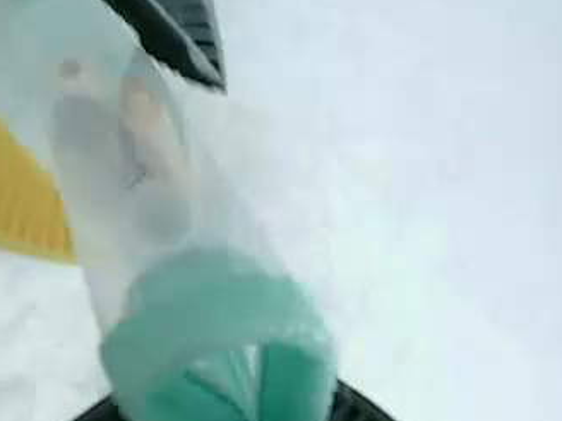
What's the 3D distance the point at <422, 12> to the point at <4, 377>?
Answer: approximately 25.6 cm
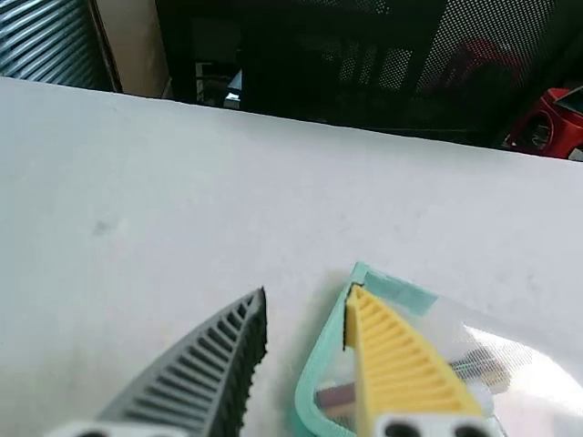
What's the 3D distance the point at <481, 234> to the point at <518, 227>?
Answer: approximately 4.1 cm
